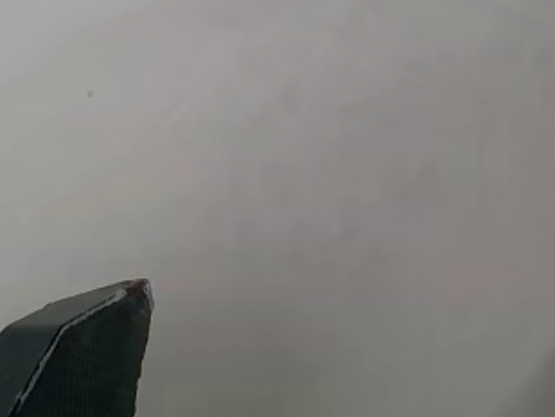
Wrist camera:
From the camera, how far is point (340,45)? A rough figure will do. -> About 15 cm.
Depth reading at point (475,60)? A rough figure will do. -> About 14 cm.
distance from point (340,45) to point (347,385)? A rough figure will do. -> About 8 cm.
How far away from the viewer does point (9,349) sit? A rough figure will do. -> About 7 cm.
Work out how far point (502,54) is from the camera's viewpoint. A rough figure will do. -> About 14 cm.
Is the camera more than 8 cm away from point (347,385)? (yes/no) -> Yes.
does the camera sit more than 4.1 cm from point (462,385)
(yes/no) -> Yes.
